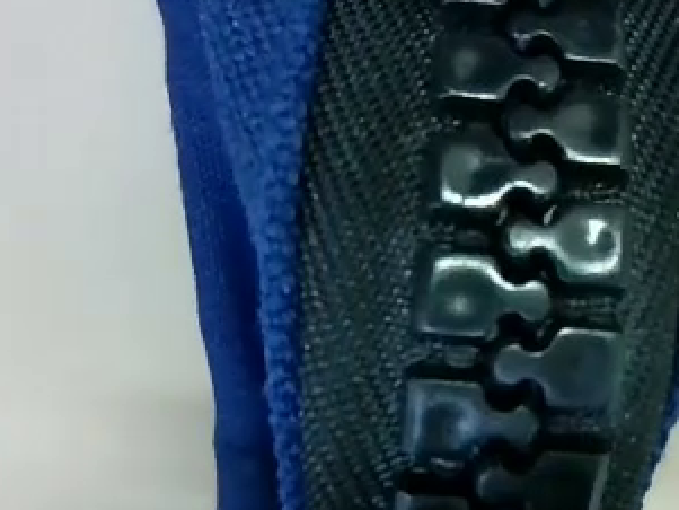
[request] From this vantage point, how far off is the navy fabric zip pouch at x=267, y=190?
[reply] 6.3 centimetres
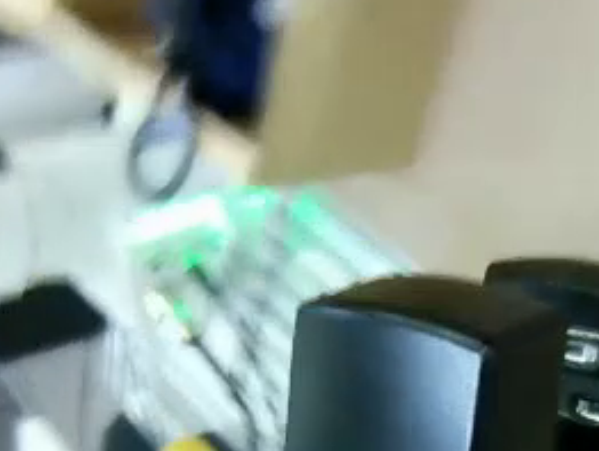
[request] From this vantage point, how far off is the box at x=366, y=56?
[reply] 30.1 centimetres
